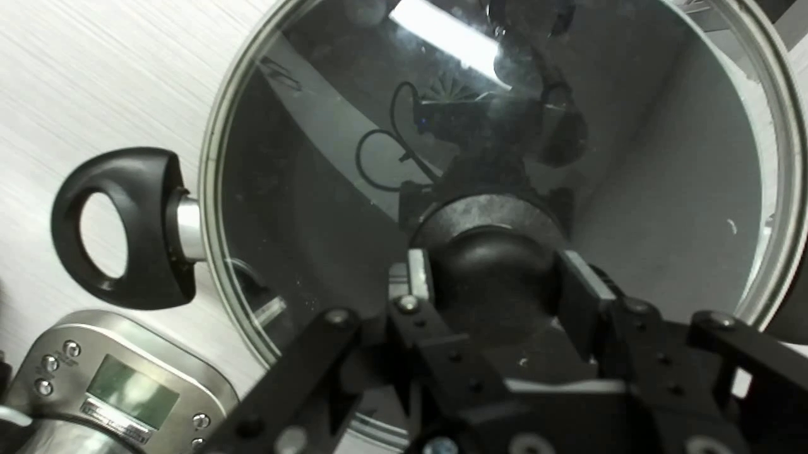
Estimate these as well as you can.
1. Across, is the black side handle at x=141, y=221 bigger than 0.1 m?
nope
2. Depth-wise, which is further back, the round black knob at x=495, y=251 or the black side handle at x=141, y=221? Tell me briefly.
the black side handle
